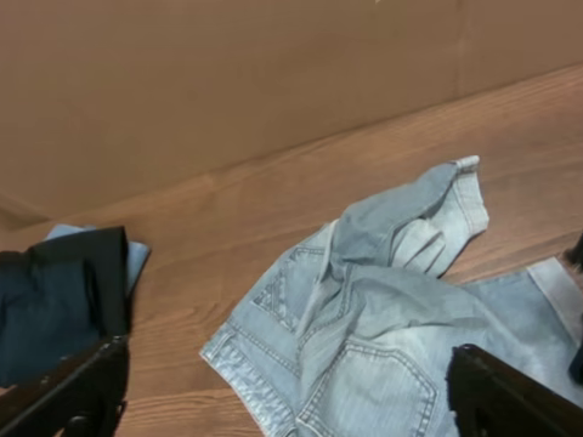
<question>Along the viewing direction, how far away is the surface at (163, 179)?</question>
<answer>Approximately 74.5 cm</answer>
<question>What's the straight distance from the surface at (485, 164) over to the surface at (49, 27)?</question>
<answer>Approximately 58.9 cm</answer>
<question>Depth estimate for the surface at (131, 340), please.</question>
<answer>Approximately 62.3 cm</answer>
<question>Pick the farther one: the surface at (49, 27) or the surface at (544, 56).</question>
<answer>The surface at (544, 56)</answer>
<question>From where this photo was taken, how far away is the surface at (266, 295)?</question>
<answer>Approximately 57.2 cm</answer>
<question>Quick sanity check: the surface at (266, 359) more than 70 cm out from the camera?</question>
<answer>No</answer>
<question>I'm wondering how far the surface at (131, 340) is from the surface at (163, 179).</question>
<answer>Approximately 29.5 cm</answer>
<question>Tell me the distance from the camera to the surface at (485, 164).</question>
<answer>Approximately 55.8 cm</answer>
